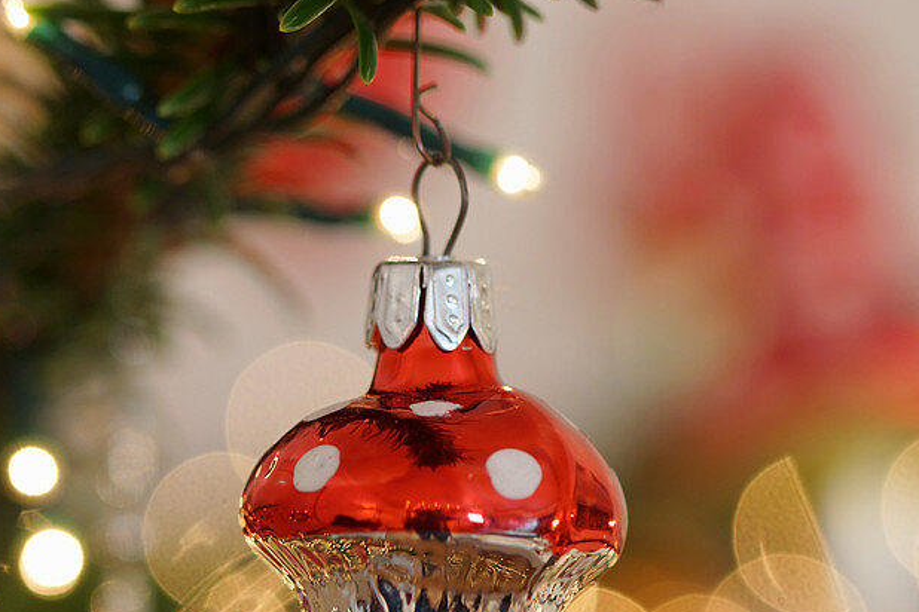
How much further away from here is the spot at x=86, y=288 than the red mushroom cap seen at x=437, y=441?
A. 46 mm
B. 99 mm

B. 99 mm

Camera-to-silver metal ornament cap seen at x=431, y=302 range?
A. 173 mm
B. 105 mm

A. 173 mm

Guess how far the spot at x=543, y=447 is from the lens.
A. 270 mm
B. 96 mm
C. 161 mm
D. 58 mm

C. 161 mm

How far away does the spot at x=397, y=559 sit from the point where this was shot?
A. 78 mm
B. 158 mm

B. 158 mm

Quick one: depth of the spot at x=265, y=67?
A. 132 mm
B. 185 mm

B. 185 mm

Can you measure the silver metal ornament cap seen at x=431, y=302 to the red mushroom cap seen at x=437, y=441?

19 mm

